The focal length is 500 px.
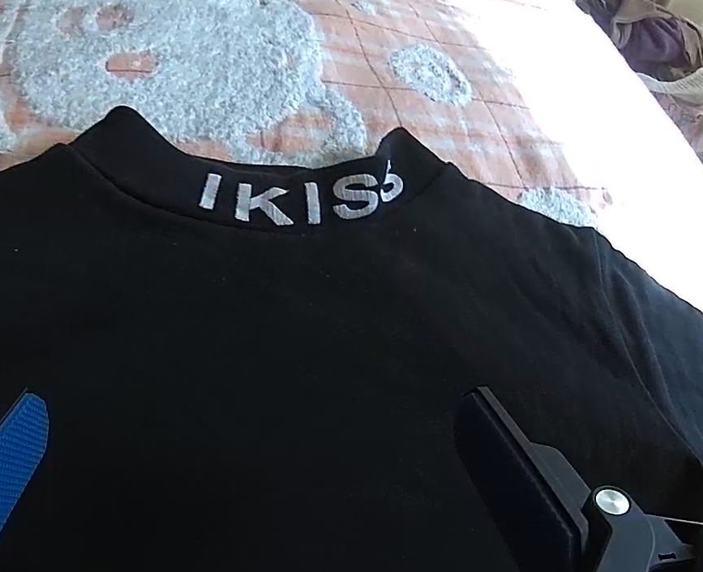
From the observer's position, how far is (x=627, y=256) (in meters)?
0.296

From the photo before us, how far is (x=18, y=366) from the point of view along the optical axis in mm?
125

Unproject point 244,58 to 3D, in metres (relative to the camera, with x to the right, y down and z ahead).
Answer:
(-0.056, -0.128, 0.256)

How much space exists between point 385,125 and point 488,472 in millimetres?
211

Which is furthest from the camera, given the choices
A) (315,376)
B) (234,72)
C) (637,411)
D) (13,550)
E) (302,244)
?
(234,72)

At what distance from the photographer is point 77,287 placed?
14.4cm

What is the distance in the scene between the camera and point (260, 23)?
0.278 m

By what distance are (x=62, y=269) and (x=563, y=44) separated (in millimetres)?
531

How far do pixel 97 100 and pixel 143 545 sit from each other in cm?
19.5

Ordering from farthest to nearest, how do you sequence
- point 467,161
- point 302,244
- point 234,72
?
point 467,161, point 234,72, point 302,244

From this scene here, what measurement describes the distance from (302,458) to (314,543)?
28mm

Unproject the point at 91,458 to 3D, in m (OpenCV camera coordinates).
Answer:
(-0.073, 0.052, 0.125)

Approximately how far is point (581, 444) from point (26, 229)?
0.778 feet

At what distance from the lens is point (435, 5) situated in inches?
15.66

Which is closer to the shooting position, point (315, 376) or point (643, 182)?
point (315, 376)

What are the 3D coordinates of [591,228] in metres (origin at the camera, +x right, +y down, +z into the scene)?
(0.142, -0.031, 0.267)

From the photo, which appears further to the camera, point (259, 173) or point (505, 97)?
point (505, 97)

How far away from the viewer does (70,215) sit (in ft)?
0.495

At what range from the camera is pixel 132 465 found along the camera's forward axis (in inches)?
5.07

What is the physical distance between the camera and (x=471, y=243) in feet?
0.735

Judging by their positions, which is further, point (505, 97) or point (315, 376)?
point (505, 97)

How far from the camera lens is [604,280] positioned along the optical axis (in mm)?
254

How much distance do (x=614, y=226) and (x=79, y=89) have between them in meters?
0.333
